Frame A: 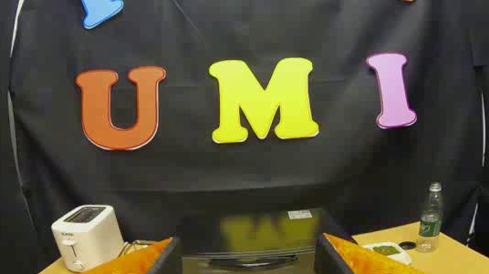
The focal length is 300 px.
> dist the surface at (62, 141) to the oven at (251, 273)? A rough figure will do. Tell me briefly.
Straight line: 82 cm.
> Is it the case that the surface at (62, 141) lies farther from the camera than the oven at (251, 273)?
yes
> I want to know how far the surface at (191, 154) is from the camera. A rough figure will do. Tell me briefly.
About 94 cm.
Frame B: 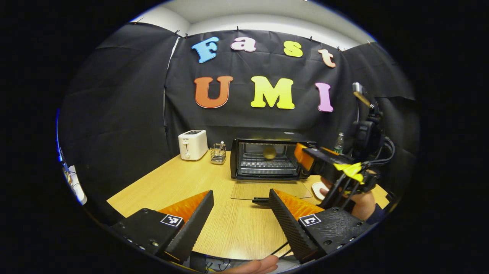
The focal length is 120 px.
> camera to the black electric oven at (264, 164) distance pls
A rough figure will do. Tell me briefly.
Estimated at 53 cm.
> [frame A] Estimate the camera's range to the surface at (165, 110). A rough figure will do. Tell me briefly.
Roughly 93 cm.
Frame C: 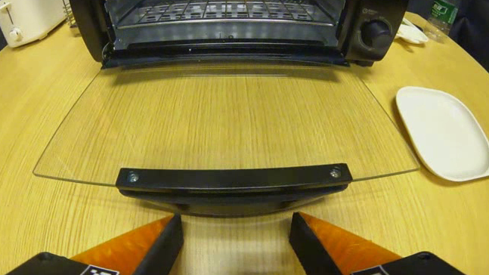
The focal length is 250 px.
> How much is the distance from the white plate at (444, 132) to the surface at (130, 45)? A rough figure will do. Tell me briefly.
Looks like 37 cm.
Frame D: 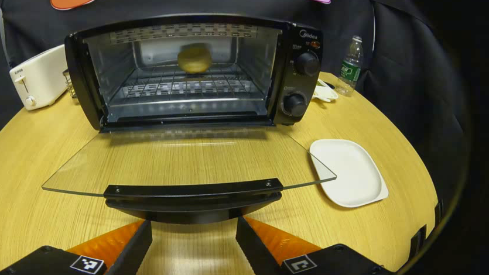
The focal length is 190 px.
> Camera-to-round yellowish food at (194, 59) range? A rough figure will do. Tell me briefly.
33 cm.
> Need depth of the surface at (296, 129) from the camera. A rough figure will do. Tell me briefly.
33 cm.
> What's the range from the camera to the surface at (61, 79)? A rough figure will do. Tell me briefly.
Around 32 cm.
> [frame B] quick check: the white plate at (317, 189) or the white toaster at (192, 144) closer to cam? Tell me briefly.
The white plate is closer.
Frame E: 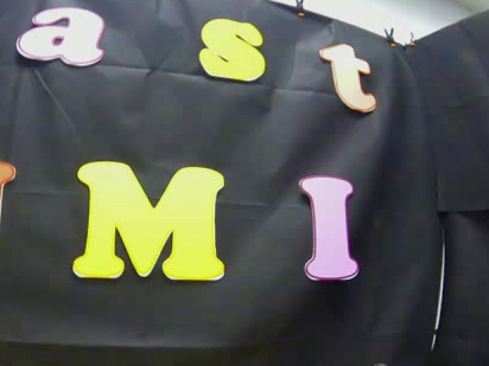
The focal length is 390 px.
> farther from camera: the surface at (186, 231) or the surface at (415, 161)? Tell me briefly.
The farther one is the surface at (415, 161).
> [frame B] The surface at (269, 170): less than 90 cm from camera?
yes
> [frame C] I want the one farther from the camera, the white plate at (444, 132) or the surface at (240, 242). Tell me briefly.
The white plate at (444, 132) sits farther back.
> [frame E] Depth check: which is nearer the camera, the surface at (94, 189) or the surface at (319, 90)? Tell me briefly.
The surface at (94, 189) is in front.
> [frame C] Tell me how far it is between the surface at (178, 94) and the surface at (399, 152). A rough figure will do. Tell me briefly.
roughly 22 cm
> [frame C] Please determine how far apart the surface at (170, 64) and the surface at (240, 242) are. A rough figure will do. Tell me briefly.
~23 cm
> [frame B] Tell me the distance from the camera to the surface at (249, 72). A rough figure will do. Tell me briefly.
Depth: 85 cm.
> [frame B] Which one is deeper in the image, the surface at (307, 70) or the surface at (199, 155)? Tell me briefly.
The surface at (307, 70) is deeper.
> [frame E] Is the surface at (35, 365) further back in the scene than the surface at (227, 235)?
no
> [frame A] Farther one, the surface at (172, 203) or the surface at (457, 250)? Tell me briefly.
The more distant is the surface at (172, 203).
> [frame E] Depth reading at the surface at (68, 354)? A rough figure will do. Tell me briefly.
68 cm or so.
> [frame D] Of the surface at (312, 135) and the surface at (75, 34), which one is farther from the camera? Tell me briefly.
The more distant is the surface at (312, 135).
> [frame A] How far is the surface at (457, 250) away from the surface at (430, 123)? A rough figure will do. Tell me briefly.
I'd say 57 cm.
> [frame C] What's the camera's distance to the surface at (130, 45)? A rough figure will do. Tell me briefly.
Approximately 23 cm.
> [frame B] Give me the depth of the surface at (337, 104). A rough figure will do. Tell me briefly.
It's 81 cm away.
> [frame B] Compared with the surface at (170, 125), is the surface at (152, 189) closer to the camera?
yes
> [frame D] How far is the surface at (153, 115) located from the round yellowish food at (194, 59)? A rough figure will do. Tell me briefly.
Approximately 16 cm.
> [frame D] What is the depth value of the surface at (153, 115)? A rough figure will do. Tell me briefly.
Close to 26 cm.
